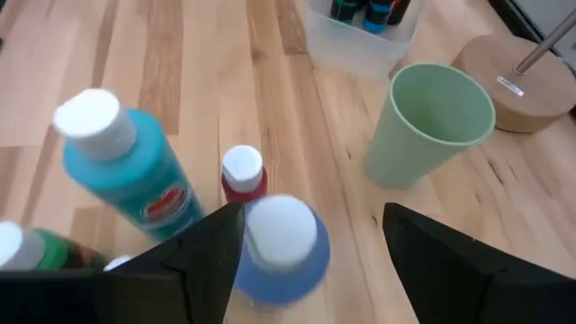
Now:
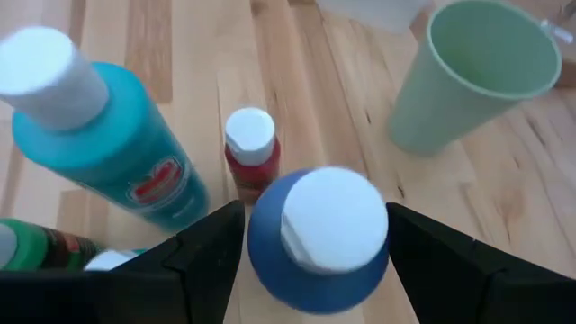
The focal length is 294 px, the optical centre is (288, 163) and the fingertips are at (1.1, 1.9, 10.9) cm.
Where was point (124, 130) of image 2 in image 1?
[145, 162]
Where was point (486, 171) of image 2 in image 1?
[451, 205]
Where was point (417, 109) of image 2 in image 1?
[385, 150]
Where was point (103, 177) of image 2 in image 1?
[125, 197]
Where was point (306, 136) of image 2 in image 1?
[293, 168]
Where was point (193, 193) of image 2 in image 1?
[192, 214]
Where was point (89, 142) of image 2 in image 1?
[119, 170]
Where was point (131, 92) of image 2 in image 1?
[153, 134]
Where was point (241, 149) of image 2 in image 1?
[235, 179]
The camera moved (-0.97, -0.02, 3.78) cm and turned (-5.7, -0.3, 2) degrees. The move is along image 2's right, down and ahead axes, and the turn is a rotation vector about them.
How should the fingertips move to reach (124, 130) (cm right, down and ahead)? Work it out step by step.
Same point in image 1: (145, 162)
Lens distortion: small
Corrected for the turn = (145, 162) rotated by (5.7, 0.3, -2) degrees = (146, 138)
Disparity in x = 146 - 124 = 22 px
Pixels from centre = 146 - 288 = -142 px
Depth = (focal length × move right - pixels from centre × move ahead) / disparity = (294 × (-0.97) - (-142) × 3.78) / 22 = (-285.18 - (-536.76)) / 22 = 251.58 / 22 = 11.4 cm
Right of the camera = (x - centre x) × depth / focal length = (124 - 288) × 11.4 / 294 = -6.4 cm
Down from the camera = (y - centre y) × depth / focal length = (130 - 163) × 11.4 / 294 = -1.3 cm
From the fingertips = (right, down, depth) - fingertips = (-6.4, -1.3, 11.4) - (1.1, 1.9, 10.9) = (-7.5, -3.2, 0.5) cm
If I closed now, would that point be between the fingertips? no
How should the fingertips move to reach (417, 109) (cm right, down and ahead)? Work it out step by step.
Same point in image 1: (385, 150)
Lens distortion: small
Corrected for the turn = (385, 150) rotated by (5.7, 0.3, -2) degrees = (387, 117)
Disparity in x = 387 - 417 = -30 px
Pixels from centre = 387 - 288 = 99 px
Depth = (focal length × move right - pixels from centre × move ahead) / disparity = (294 × (-0.97) - 99 × 3.78) / (-30) = (-285.18 - 374.22) / (-30) = -659.4 / (-30) = 22.0 cm
Right of the camera = (x - centre x) × depth / focal length = (417 - 288) × 22.0 / 294 = 9.7 cm
Down from the camera = (y - centre y) × depth / focal length = (109 - 163) × 22.0 / 294 = -4.0 cm
From the fingertips = (right, down, depth) - fingertips = (9.7, -4.0, 22.0) - (1.1, 1.9, 10.9) = (8.6, -5.9, 11.1) cm
If I closed now, would that point be between the fingertips? no
